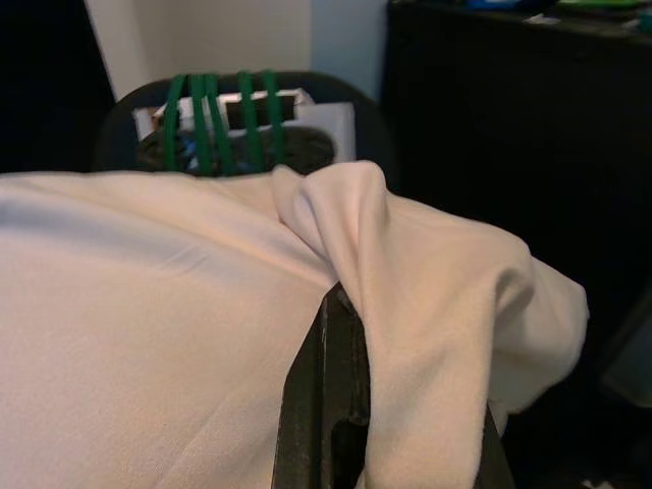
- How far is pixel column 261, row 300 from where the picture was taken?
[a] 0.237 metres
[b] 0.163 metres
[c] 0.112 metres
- [c]
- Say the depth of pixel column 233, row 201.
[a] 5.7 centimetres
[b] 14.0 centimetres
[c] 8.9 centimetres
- [b]
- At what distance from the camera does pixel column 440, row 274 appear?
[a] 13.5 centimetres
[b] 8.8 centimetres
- [b]
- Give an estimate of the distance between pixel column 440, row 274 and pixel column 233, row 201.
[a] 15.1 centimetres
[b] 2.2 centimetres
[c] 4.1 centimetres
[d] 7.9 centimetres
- [d]
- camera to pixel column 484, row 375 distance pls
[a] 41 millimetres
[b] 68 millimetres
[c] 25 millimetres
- [b]
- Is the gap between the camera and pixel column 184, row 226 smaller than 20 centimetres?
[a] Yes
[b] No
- [a]
